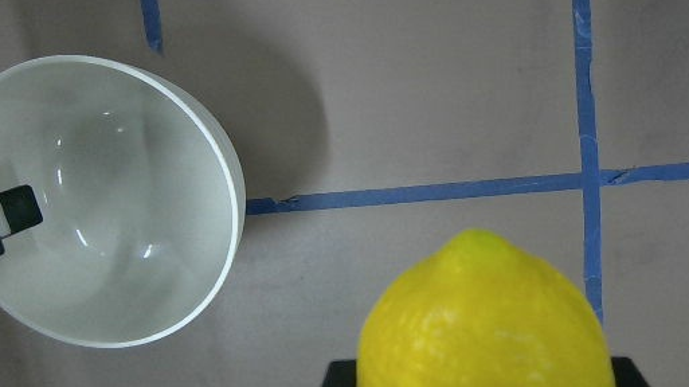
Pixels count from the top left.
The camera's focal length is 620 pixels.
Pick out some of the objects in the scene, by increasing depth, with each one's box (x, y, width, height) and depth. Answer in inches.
blue tape: [246, 173, 336, 42], 14.5 in
white bowl: [0, 55, 244, 293], 15.0 in

